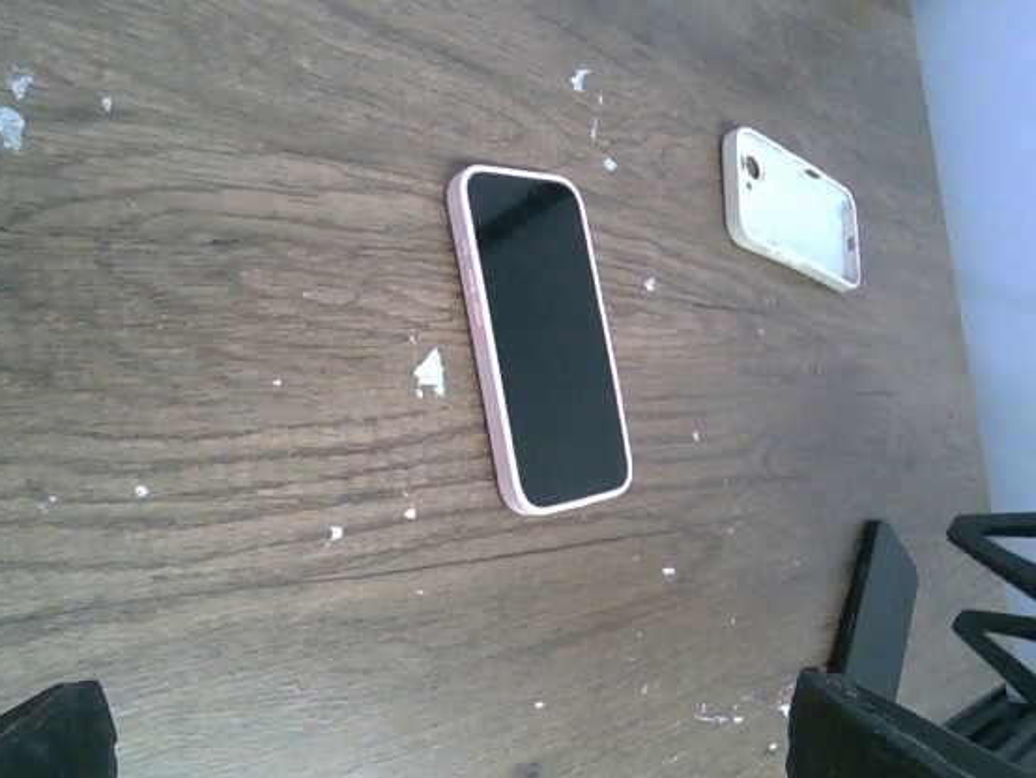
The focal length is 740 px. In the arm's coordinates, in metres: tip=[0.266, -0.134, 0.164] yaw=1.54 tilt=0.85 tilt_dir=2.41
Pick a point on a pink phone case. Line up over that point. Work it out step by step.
Pink phone case: at (457, 195)
Where the gripper would land: (143, 647)
Offset right in the image ≈ 0.111 m
Offset up in the image ≈ 0.179 m
Image right, in the arm's axes = (cos(yaw), sin(yaw)) = (cos(1.54), sin(1.54)) = (0.031, 1.000)
Image up, in the arm's axes = (-sin(yaw), cos(yaw)) = (-1.000, 0.031)
Move = offset right · image right + offset up · image up = 0.111 · (0.031, 1.000) + 0.179 · (-1.000, 0.031) = (-0.176, 0.117) m
Goal = tip + move = (0.266, -0.134) + (-0.176, 0.117) = (0.090, -0.017) m
Length of the move = √((-0.176)² + 0.117²) = 0.211 m
Lined up before the move (within 0.02 m)? 0.211 ≥ 0.02, so no
